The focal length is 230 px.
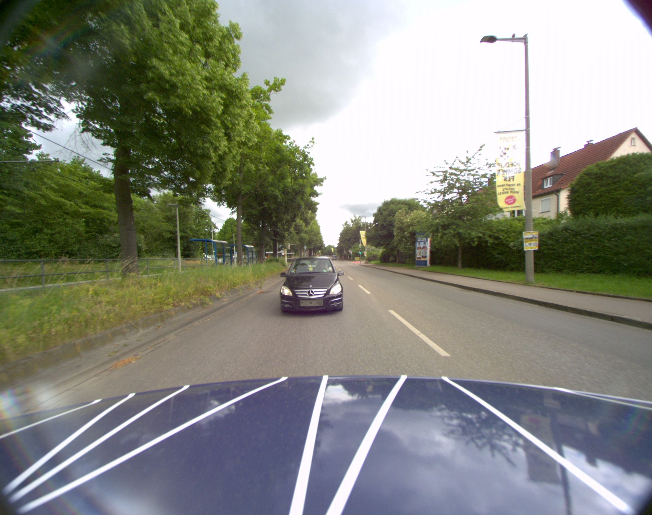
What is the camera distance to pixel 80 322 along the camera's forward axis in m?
3.86

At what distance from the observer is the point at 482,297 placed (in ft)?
31.3

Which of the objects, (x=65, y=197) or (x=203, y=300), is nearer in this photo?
(x=203, y=300)

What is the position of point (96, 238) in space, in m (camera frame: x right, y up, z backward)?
(-25.44, 2.12, -25.75)

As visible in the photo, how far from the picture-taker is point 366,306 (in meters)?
7.75

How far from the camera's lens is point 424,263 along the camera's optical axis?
2334cm

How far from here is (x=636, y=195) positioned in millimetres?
10509

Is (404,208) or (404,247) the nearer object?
(404,247)

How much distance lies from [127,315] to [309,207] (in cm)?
1366

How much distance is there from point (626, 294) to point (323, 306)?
9887 mm

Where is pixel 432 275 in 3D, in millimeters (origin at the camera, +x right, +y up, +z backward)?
(8092, -1404, -17459)

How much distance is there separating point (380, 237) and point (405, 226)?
361 inches

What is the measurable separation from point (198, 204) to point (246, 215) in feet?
26.1

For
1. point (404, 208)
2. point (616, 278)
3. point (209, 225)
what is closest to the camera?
point (616, 278)

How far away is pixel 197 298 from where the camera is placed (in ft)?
23.0

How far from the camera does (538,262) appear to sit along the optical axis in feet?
44.9

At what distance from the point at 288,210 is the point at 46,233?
21035mm

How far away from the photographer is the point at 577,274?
11.8 meters

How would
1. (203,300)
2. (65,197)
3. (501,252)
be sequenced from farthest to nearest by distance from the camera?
(65,197)
(501,252)
(203,300)

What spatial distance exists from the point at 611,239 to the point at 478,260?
9.13 metres

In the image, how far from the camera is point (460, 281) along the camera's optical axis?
45.3ft

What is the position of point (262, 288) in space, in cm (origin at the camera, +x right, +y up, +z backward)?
(-321, -156, -1166)
